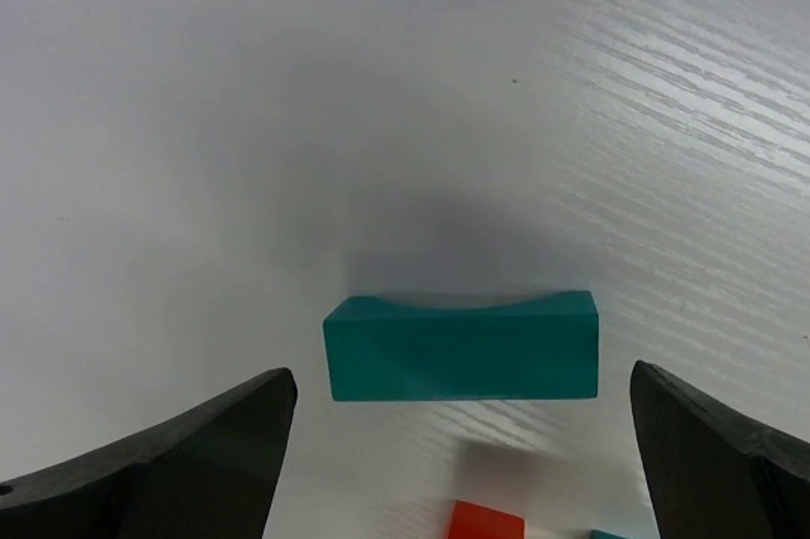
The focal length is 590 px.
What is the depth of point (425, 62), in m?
0.164
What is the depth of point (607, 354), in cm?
18.4
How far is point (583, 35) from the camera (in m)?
0.159
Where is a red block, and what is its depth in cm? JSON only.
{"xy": [484, 538], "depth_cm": 18.8}
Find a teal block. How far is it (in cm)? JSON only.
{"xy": [533, 349], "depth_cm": 16.0}
